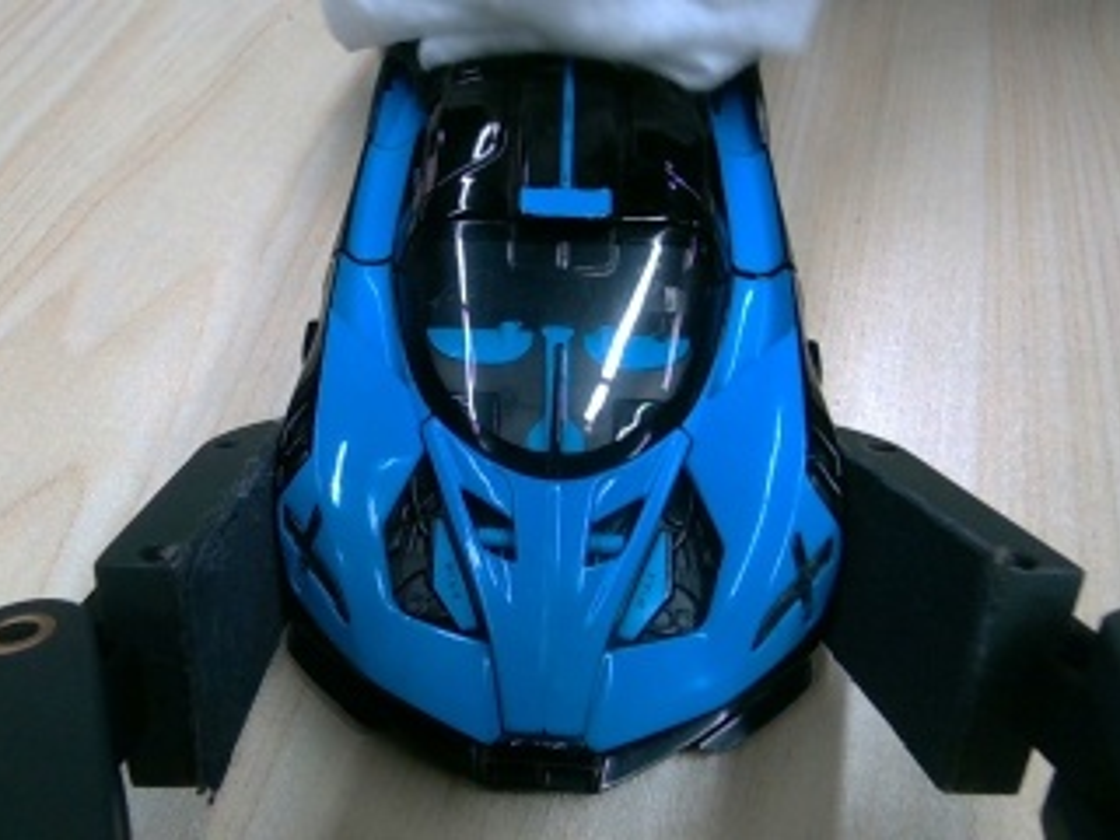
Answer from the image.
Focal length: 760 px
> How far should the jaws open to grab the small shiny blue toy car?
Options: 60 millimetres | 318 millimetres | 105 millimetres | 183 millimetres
60 millimetres
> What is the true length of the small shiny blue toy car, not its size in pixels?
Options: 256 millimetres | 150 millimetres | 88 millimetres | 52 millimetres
88 millimetres
